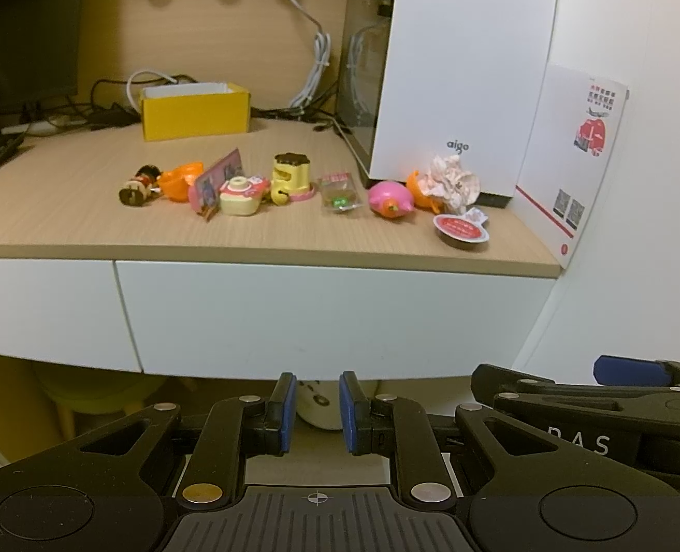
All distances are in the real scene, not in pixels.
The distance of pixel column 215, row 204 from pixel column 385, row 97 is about 23.1 centimetres.
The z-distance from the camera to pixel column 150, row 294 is 35.8 centimetres.
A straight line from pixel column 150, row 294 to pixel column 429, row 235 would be 29.9 centimetres long.
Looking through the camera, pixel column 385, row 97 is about 41.8 centimetres away.
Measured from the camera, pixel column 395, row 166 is 47.0 centimetres away.
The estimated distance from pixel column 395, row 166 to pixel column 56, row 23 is 75.9 centimetres.
